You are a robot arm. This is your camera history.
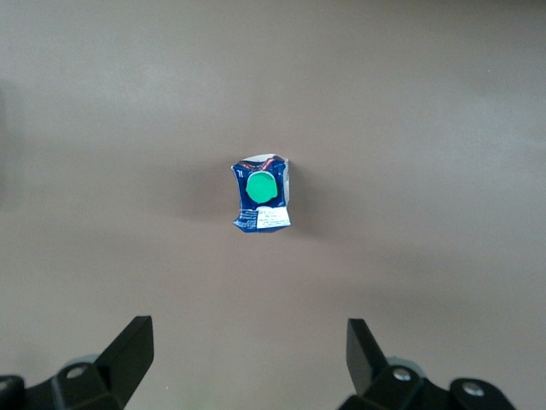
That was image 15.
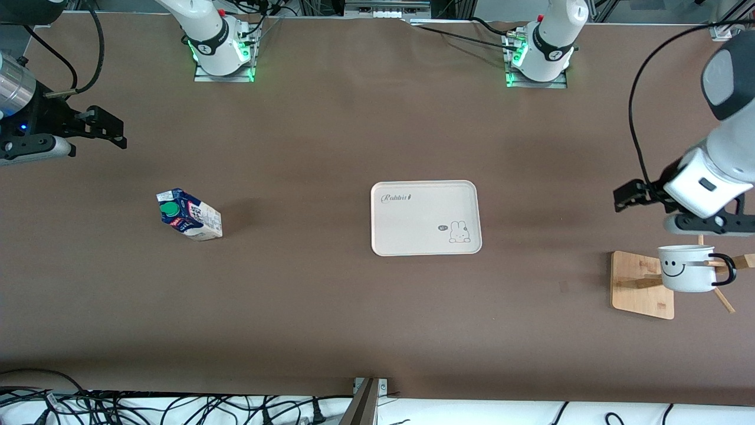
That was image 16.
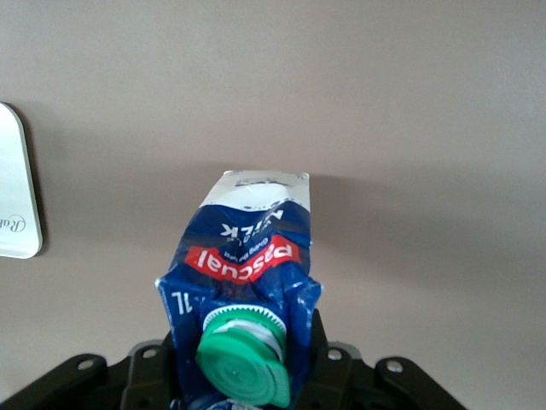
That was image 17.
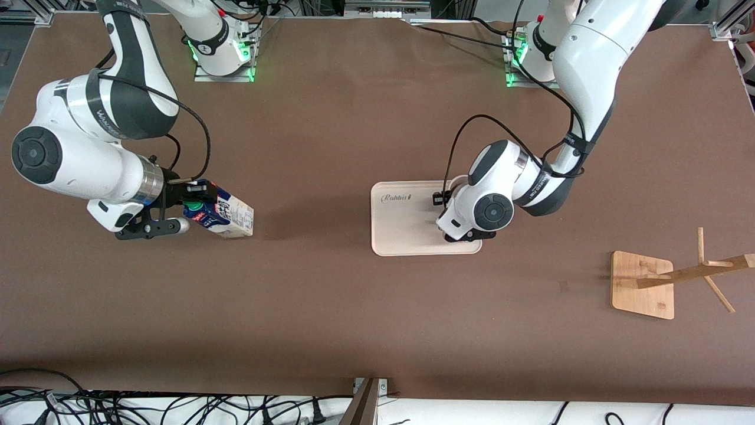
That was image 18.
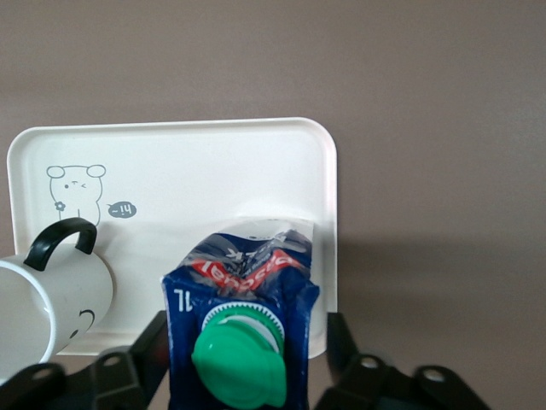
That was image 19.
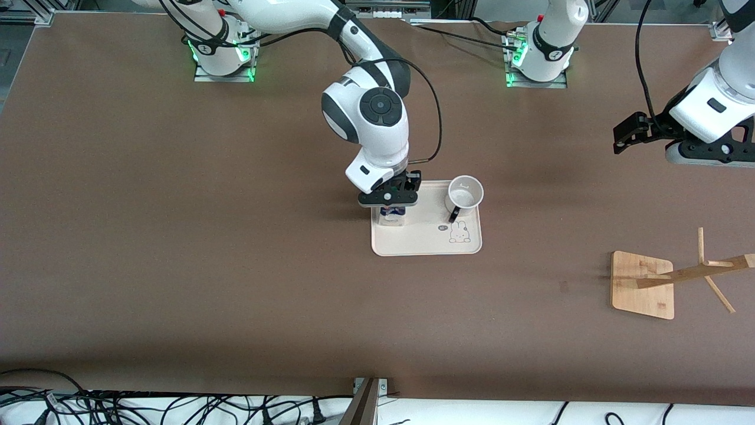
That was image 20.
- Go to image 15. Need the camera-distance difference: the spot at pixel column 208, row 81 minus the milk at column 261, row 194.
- 0.173 m.
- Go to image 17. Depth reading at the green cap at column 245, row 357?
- 0.108 m.
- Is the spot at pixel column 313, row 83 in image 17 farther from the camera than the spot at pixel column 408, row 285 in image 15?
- No.
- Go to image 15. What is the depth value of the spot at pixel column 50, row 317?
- 0.606 m.
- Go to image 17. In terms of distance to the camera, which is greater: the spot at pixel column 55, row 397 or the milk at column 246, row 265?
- The milk at column 246, row 265.
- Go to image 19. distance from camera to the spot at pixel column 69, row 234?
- 0.267 m.
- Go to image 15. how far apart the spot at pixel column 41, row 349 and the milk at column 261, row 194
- 0.576 m.
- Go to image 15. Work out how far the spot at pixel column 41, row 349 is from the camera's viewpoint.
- 0.617 m.
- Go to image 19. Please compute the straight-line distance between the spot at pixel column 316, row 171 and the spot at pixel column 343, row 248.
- 0.076 m.
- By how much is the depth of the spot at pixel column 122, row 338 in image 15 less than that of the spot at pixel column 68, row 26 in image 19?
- 0.181 m.
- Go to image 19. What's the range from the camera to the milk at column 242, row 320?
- 0.117 m.
